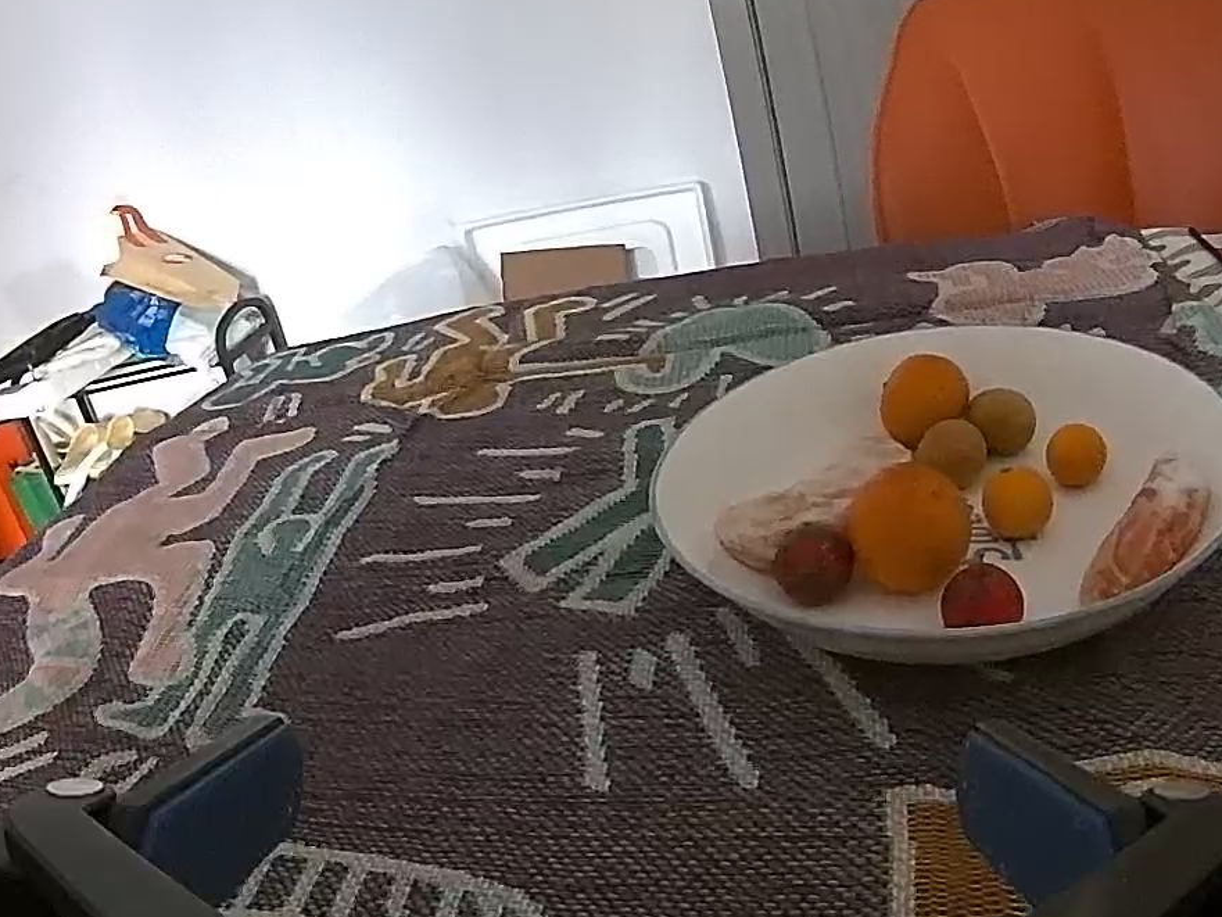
(1) Quick check: is the small orange at (911, 516) more than 2.2 cm wide?
(A) Yes (B) No
Solution: A
(2) From the camera's view, compared with the red fruit at (981, 598), is the white plate at (796, 416) right or left?
(A) left (B) right
Solution: A
(3) To put the smaller orange at (1074, 454) where the white plate at (796, 416) is, should it go right or left in the photo?
(A) left (B) right
Solution: A
(4) If someone slid the red fruit at (981, 598) over to the white plate at (796, 416), would it travel up or down in the frame?
(A) down (B) up
Solution: B
(5) Quick one: in the image, is the smaller orange at (1074, 454) down or up from the red fruit at (981, 598)?
(A) down (B) up
Solution: B
(6) Looking through the camera, how would the small orange at (911, 516) have to move, left/right, up/down and forward/back, to end up at the red fruit at (981, 598)?
(A) right by 1.6 cm, up by 2.3 cm and back by 2.2 cm (B) right by 1.6 cm, down by 2.3 cm and back by 2.2 cm
Solution: B
